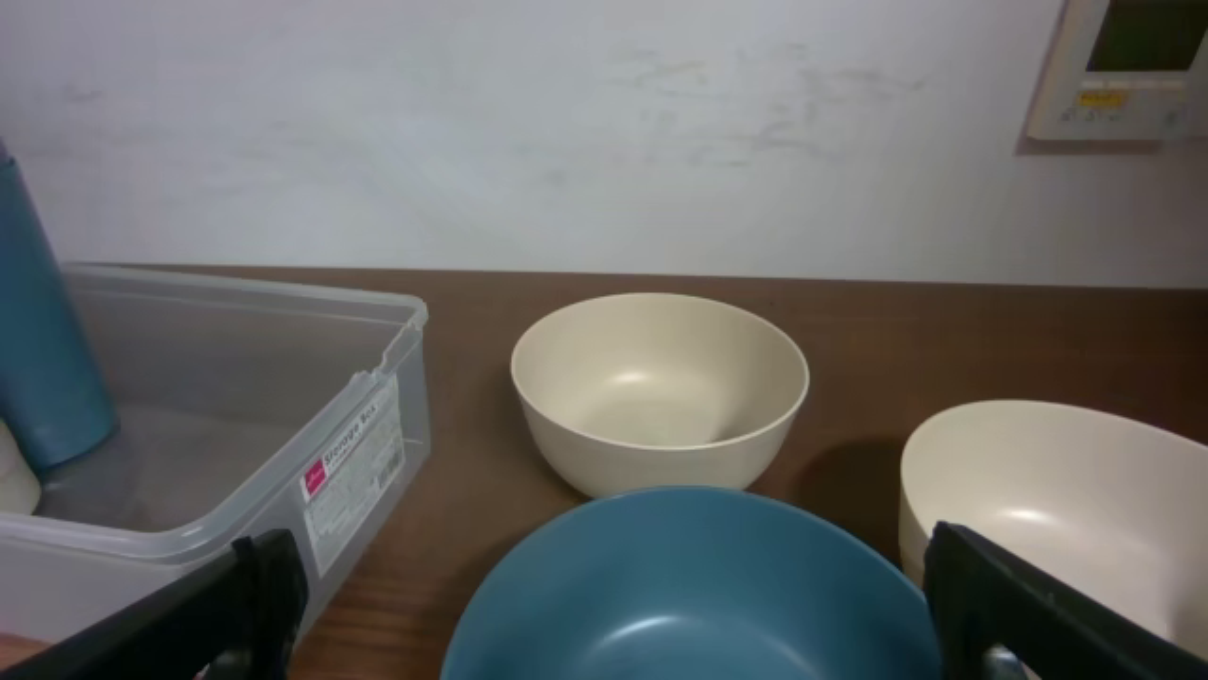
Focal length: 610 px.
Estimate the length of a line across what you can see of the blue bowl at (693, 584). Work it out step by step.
True size ≈ 15.2 cm
Edge pixels: (484, 583), (908, 583)
Apparent size = 908 − 484 = 424 px
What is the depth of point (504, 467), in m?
0.373
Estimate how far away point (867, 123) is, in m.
0.554
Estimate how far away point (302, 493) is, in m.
0.235
